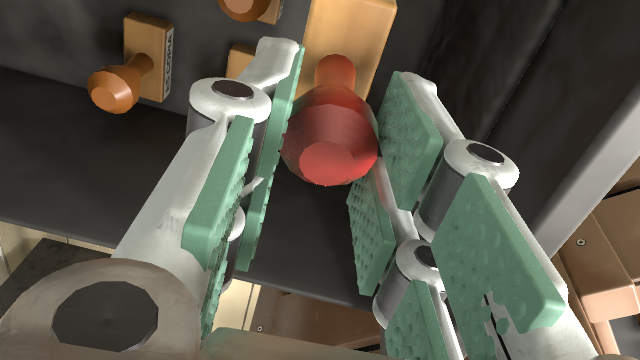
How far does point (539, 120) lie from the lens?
0.148 m

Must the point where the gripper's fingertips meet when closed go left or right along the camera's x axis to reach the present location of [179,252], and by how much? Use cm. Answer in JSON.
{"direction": "left", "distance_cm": 1.9}

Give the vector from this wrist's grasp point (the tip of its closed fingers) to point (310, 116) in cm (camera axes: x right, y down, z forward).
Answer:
(-0.5, -1.1, -0.7)

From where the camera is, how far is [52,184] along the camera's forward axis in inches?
10.75

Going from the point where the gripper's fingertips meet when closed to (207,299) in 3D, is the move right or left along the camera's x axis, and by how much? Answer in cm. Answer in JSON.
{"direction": "left", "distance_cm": 1.8}

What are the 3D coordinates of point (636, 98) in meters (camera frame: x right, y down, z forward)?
(0.078, -0.020, 0.108)

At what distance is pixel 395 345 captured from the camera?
0.102 meters

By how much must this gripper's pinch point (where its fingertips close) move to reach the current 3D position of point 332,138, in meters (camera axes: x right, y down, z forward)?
(0.001, -0.005, -0.009)

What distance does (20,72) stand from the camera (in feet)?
1.167

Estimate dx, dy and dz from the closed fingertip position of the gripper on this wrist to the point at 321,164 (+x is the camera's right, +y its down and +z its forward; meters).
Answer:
(-0.002, 0.002, -0.004)

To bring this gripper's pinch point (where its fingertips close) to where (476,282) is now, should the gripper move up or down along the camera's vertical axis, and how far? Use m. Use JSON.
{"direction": "down", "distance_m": 0.024}

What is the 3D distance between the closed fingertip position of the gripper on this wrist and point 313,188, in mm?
205

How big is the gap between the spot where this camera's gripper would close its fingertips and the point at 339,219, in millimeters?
189

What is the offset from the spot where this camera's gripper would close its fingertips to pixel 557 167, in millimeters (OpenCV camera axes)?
(69, 3, 2)

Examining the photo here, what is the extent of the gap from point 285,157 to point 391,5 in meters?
0.068

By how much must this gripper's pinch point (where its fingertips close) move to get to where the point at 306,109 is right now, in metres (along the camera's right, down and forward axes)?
(-0.006, -0.013, -0.007)

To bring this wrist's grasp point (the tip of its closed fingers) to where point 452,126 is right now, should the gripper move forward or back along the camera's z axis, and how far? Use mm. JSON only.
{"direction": "back", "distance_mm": 24}

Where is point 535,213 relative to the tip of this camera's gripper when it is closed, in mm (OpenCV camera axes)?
(64, 17, 7)

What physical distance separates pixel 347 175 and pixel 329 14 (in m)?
0.064
